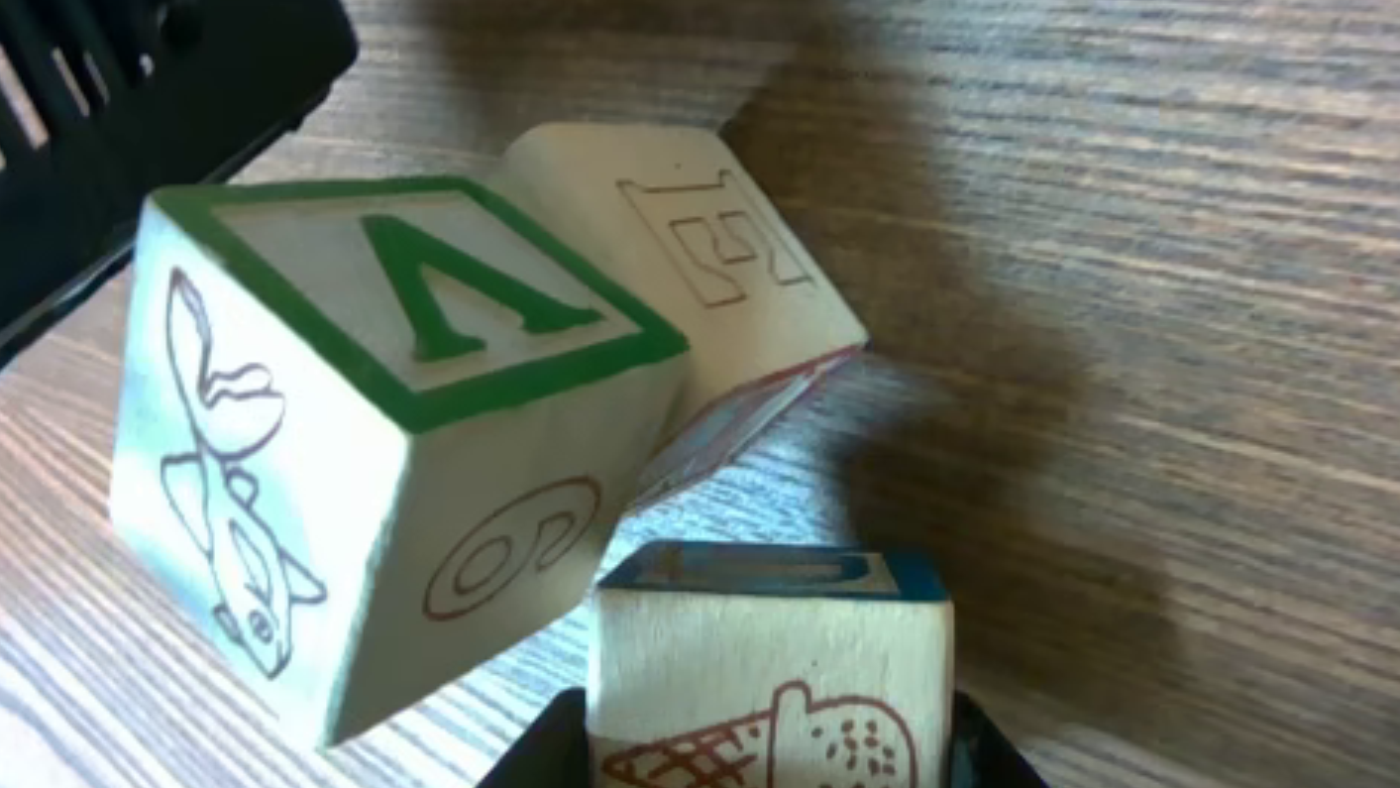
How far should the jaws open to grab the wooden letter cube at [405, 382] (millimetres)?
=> about 38 millimetres
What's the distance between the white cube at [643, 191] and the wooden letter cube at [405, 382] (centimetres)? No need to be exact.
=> about 4 centimetres
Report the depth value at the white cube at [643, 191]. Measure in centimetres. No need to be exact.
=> about 9 centimetres
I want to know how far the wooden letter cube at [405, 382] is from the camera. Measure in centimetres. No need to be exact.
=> about 6 centimetres
